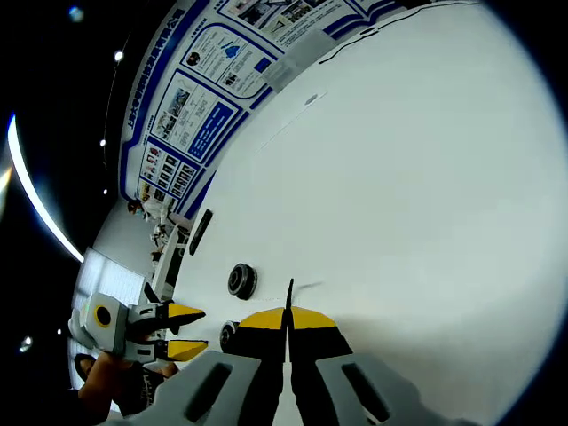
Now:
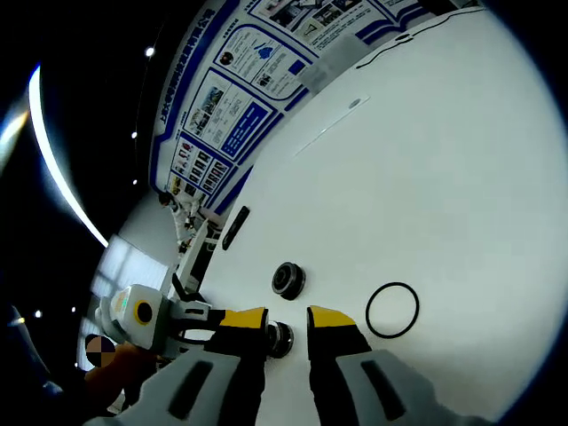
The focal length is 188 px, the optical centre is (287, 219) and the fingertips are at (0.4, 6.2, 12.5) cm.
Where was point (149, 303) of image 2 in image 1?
[107, 307]
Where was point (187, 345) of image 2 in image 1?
[144, 346]
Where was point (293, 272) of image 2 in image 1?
[244, 273]
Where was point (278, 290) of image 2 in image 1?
[232, 291]
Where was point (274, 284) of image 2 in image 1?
[229, 285]
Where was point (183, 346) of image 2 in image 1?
[140, 348]
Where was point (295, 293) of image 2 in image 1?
[248, 293]
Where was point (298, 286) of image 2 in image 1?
[250, 286]
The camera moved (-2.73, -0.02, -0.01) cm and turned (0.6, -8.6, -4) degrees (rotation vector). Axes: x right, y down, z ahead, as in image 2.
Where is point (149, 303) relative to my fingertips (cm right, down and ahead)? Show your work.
In image 1: (107, 307)
Lens distortion: too large to triangulate
Depth ≈ 15.4 cm
Right of the camera ≈ -15.6 cm
Down from the camera ≈ 9.4 cm
Offset = (right, down, depth) − fingertips = (-15.6, 9.4, 15.4) − (0.4, 6.2, 12.5) = (-16.0, 3.2, 2.9) cm
Is that point where the fingertips would close? no
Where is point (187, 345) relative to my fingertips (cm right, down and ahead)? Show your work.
In image 1: (144, 346)
Lens distortion: too large to triangulate
Depth ≈ 15.7 cm
Right of the camera ≈ -11.5 cm
Down from the camera ≈ 14.5 cm
Offset = (right, down, depth) − fingertips = (-11.5, 14.5, 15.7) − (0.4, 6.2, 12.5) = (-11.9, 8.3, 3.2) cm
Is that point where the fingertips would close? no
